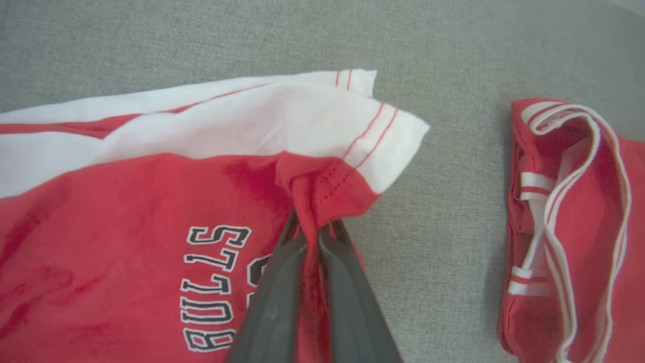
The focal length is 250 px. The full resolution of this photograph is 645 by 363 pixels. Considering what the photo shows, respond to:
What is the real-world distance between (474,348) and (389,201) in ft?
0.371

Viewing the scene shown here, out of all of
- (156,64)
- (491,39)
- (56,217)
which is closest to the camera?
(56,217)

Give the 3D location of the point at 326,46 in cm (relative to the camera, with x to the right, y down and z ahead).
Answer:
(0.2, -10.1, 16.0)

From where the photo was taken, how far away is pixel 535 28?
18.7cm

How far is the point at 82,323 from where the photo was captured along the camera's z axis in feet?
0.392

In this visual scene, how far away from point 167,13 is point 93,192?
0.391 ft

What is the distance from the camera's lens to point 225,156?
0.434ft

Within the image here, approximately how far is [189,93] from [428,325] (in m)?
0.203

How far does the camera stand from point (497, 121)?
0.169 metres

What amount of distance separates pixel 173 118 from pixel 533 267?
0.730 ft

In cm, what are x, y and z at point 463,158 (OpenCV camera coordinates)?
(9.4, -2.8, 16.3)

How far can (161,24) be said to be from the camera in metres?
0.150

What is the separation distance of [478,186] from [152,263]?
0.657 ft

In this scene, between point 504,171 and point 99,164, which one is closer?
point 99,164

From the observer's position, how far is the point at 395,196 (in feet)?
0.509

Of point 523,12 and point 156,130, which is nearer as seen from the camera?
point 156,130

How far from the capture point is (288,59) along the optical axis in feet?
0.512

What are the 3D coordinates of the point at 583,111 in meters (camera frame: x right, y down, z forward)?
(0.139, -0.047, 0.124)

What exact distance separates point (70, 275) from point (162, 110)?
0.100m

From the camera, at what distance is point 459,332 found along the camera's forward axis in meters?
0.157

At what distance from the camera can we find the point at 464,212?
0.160m

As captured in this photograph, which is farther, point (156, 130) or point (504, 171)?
point (504, 171)

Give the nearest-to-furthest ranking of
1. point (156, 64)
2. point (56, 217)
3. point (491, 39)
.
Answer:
point (56, 217) < point (156, 64) < point (491, 39)
